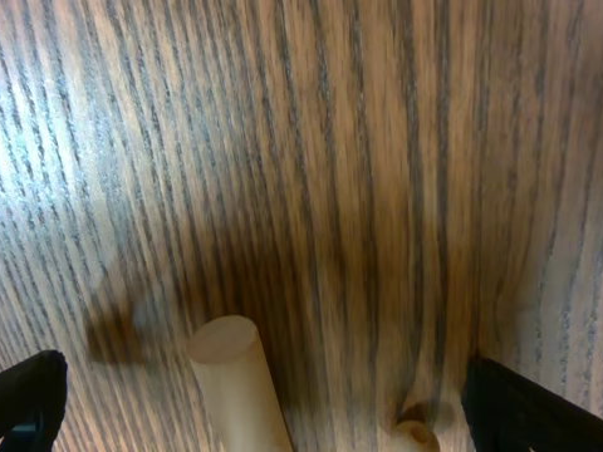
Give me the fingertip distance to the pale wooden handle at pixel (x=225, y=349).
approximately 17mm
